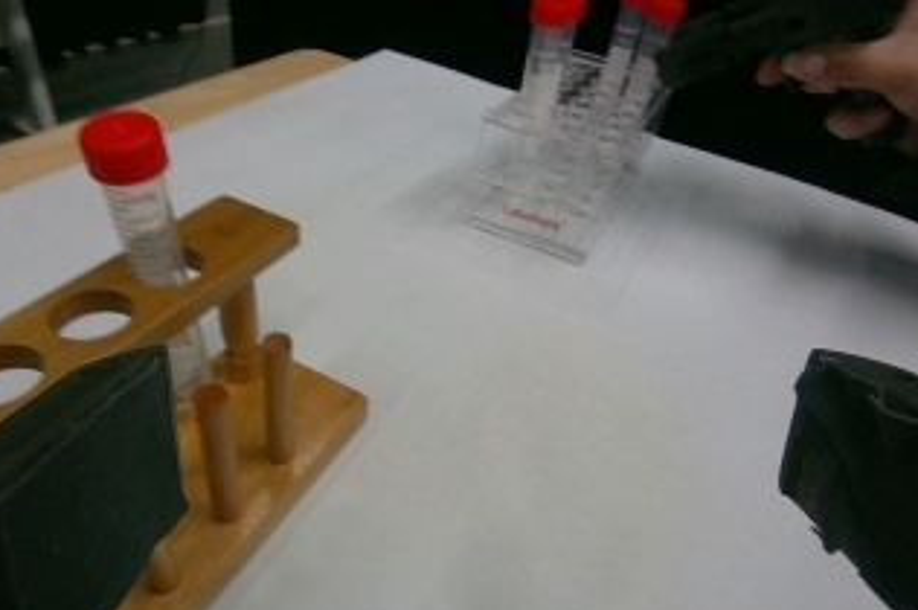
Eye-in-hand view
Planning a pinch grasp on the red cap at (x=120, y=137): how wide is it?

1.9cm

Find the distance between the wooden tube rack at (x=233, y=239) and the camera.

21.3cm

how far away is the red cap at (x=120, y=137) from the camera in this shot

16.0cm

